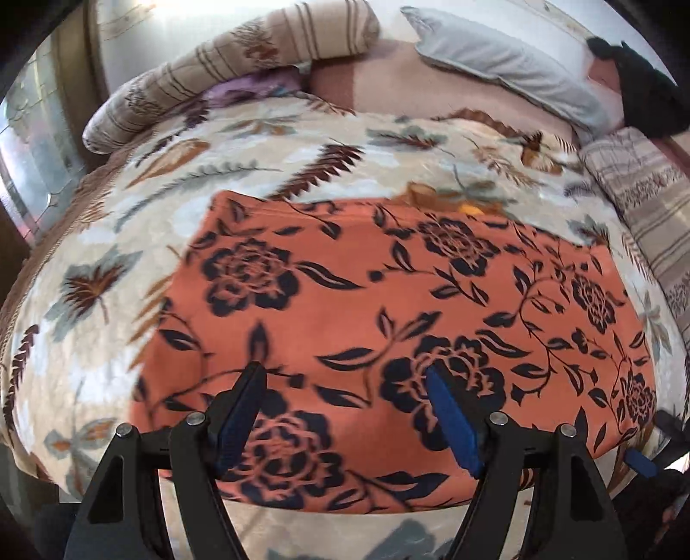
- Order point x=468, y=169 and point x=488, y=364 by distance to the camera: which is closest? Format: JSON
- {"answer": "point x=488, y=364"}
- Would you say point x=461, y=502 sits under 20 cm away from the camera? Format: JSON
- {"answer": true}
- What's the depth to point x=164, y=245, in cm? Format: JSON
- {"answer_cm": 23.1}
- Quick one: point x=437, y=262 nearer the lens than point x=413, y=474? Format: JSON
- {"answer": false}
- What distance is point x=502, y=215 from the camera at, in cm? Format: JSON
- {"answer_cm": 29.5}
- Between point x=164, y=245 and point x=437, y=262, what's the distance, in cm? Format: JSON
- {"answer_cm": 26.9}
